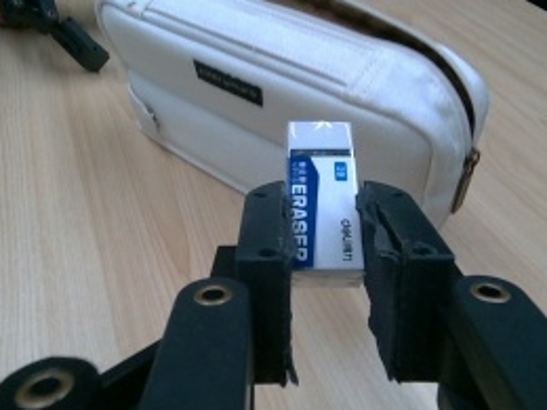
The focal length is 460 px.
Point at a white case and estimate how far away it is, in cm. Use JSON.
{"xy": [242, 66], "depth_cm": 20.6}
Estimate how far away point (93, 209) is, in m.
0.258
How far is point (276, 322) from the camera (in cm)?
7.6
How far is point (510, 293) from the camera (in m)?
0.069
